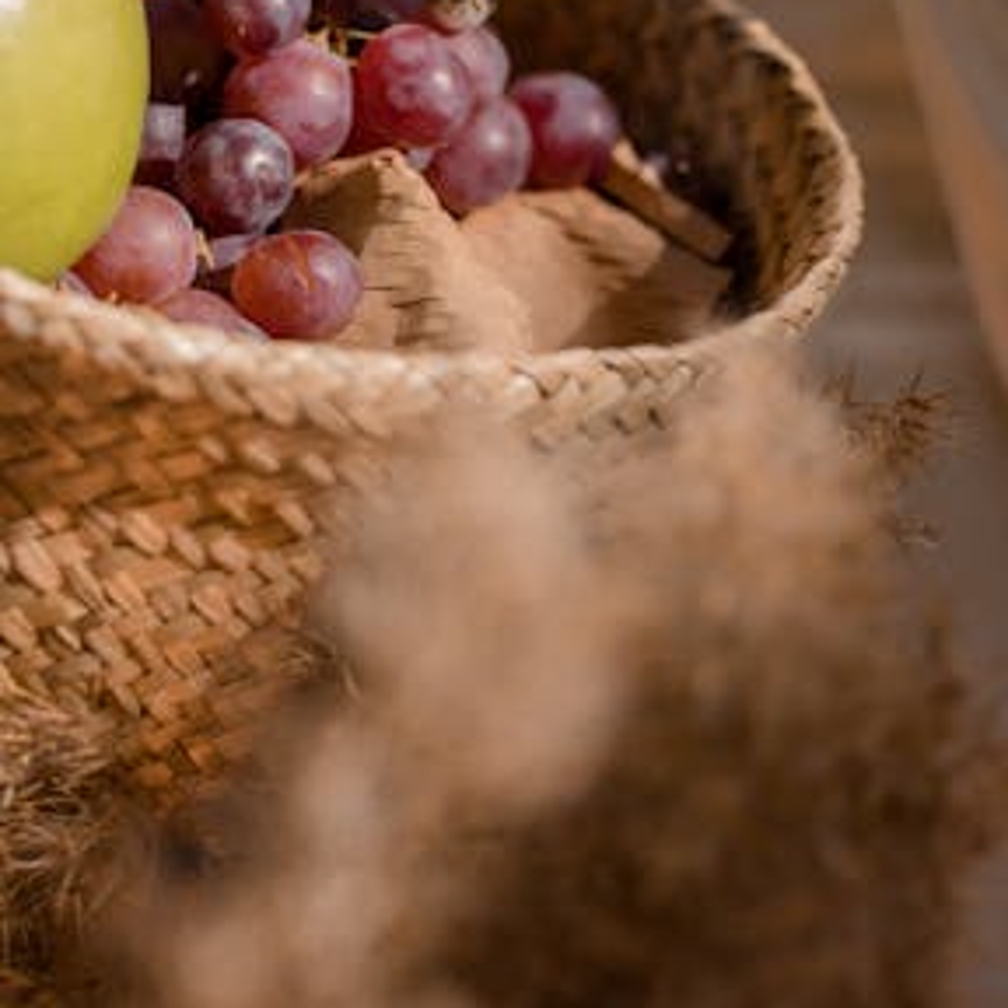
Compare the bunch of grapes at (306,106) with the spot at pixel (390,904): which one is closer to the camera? The spot at pixel (390,904)
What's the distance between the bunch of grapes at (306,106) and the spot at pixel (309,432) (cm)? 12.8 centimeters
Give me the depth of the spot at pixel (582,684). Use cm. 54.5 centimeters
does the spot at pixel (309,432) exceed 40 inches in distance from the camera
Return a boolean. False
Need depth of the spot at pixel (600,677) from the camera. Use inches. 21.5 inches
